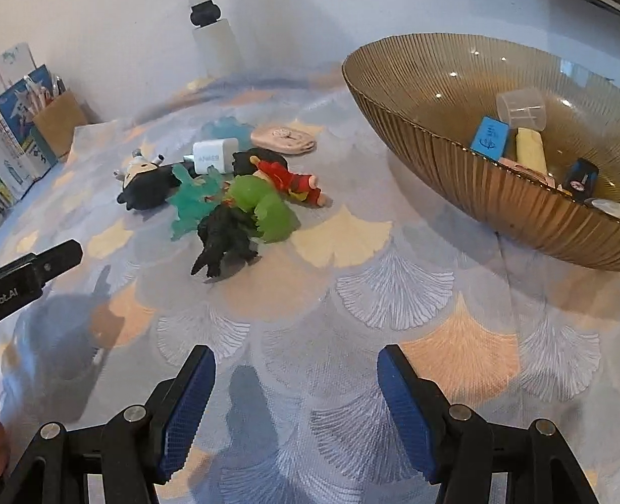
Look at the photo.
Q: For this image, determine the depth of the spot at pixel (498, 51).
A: Depth: 196mm.
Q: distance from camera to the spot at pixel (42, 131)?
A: About 392mm from the camera.
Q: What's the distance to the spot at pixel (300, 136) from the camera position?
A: 247mm from the camera.
